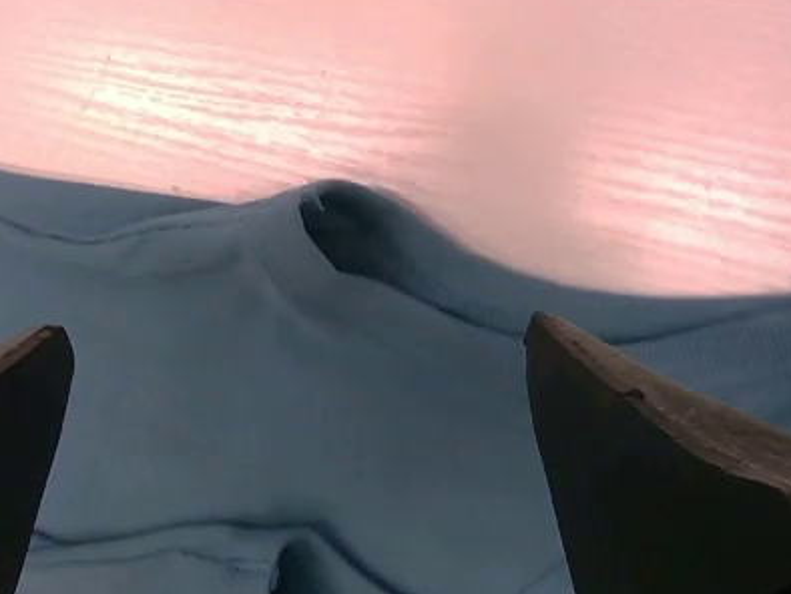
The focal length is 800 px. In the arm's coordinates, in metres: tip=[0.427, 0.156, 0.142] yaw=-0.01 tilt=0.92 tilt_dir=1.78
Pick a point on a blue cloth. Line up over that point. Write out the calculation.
Blue cloth: at (294, 516)
Spot straight below the gripper: (401, 302)
Gap right in the image ~ -0.037 m
Gap up in the image ~ -0.071 m
Image right, in the arm's axes = (cos(yaw), sin(yaw)) = (cos(-0.01), sin(-0.01)) = (1.000, -0.010)
Image up, in the arm's axes = (-sin(yaw), cos(yaw)) = (0.010, 1.000)
Move = gap right * image right + gap up * image up = -0.037 * (1.000, -0.010) + (-0.071) * (0.010, 1.000) = (-0.038, -0.071) m
Target = tip + move = (0.427, 0.156) + (-0.038, -0.071) = (0.389, 0.085) m
Length of the move = sqrt((-0.038)**2 + (-0.071)**2) = 0.081 m
Lined up to begin with (within 0.02 m)? 0.081 >= 0.02, so no
